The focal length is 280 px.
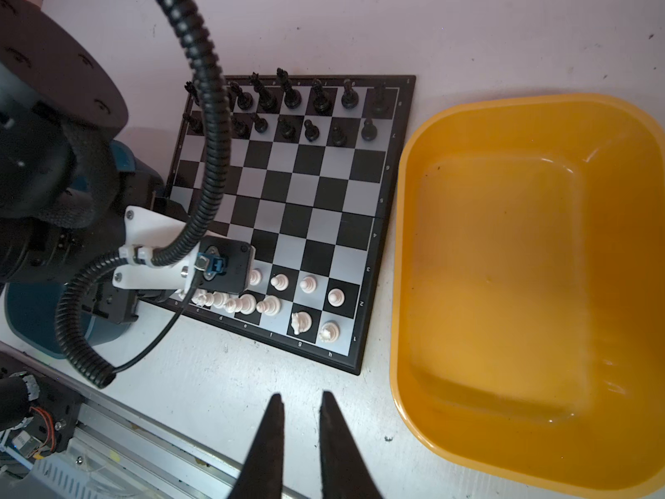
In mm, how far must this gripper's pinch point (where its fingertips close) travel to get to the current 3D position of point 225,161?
87

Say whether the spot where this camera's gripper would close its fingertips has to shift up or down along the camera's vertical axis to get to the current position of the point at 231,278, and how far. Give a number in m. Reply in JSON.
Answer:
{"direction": "up", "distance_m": 0.034}

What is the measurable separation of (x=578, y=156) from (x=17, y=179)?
36.7 cm

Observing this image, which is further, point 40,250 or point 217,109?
point 40,250

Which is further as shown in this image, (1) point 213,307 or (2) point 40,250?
(1) point 213,307

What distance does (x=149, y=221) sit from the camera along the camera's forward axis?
173 millimetres

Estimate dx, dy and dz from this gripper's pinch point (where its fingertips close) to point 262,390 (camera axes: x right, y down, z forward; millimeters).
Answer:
(-65, 94, 205)

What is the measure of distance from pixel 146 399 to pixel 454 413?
344 mm

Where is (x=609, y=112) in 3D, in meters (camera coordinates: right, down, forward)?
(0.188, -0.089, 0.219)

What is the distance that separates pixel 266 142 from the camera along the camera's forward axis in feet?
1.044

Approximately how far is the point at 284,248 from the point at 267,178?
0.259 ft

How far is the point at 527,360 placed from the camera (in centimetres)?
25.9

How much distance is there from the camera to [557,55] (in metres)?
0.290

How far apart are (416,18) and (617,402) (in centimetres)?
36.8

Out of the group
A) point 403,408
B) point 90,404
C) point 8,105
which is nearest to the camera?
point 8,105

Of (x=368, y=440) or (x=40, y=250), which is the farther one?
(x=368, y=440)

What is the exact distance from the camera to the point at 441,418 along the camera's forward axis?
24.5 centimetres

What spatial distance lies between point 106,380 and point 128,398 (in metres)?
0.288

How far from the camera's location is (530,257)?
26.9cm

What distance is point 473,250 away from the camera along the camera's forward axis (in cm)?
27.7

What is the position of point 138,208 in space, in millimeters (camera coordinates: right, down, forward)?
(-131, -26, 173)

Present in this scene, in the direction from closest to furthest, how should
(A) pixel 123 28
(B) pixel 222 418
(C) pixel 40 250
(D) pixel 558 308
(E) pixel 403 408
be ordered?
1. (C) pixel 40 250
2. (E) pixel 403 408
3. (D) pixel 558 308
4. (B) pixel 222 418
5. (A) pixel 123 28

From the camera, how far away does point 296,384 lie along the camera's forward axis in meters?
0.293

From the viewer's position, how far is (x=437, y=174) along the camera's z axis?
291 mm

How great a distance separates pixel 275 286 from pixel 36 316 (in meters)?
0.341

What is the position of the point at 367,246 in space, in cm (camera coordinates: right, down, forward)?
(3.2, -0.3, 28.2)

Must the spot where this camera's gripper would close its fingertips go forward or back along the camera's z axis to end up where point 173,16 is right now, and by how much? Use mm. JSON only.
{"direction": "back", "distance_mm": 19}
